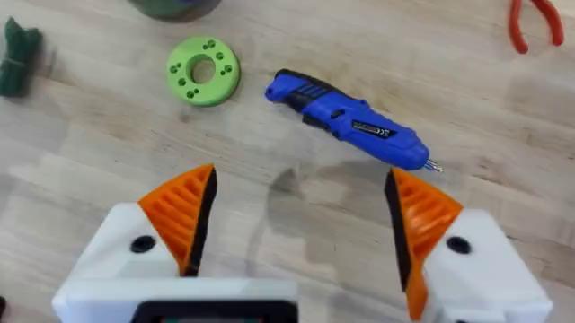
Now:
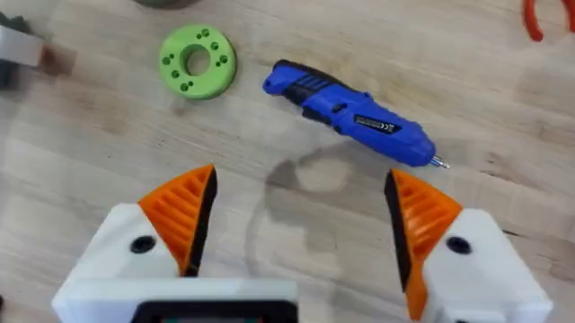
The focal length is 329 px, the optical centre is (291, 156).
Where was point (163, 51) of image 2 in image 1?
[171, 60]
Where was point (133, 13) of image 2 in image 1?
[142, 25]
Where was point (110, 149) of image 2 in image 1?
[117, 153]
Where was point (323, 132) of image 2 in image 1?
[323, 138]
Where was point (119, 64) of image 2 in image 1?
[128, 72]
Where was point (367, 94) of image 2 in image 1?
[363, 101]
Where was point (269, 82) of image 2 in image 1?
[270, 89]
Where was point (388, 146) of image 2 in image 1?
[384, 150]
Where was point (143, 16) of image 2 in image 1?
[152, 28]
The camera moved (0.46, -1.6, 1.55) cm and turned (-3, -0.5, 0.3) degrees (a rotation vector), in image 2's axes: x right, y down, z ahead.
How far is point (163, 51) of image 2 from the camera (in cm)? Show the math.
Same point in image 1: (171, 60)
Lens distortion: small
Without the rotation = (171, 60) rotated by (3, 0.5, -0.3) degrees = (172, 42)
Disparity in x = 172 - 163 = 9 px, too small to triangulate
Depth by eye: about 38.9 cm
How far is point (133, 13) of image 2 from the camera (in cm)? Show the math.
Same point in image 1: (142, 25)
Lens distortion: small
Without the rotation = (142, 25) rotated by (3, 0.5, -0.3) degrees = (141, 6)
Disparity in x = 141 - 133 = 8 px, too small to triangulate
Depth by eye: about 41.3 cm
